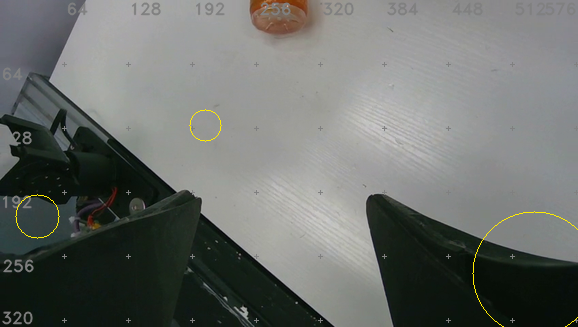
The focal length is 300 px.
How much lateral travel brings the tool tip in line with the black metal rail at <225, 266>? The lateral offset of the black metal rail at <225, 266> from the gripper fingertips is 7.4 cm left.
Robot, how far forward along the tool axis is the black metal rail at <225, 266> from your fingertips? Looking down the gripper's axis, the fingertips are behind the black metal rail at <225, 266> by 5.3 cm.
